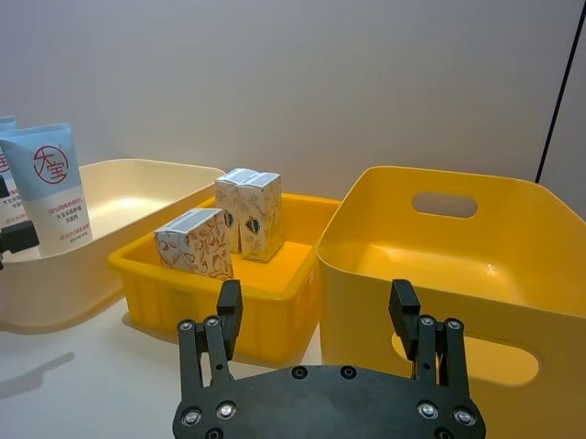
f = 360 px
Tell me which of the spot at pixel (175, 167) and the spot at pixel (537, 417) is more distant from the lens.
the spot at pixel (175, 167)

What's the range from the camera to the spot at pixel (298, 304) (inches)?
11.7 inches

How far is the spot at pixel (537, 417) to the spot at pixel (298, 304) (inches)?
6.8 inches

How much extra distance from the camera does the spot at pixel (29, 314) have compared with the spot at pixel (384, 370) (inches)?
3.2 inches

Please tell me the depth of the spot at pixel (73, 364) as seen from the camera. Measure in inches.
11.9 inches

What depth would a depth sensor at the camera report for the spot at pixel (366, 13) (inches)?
17.3 inches

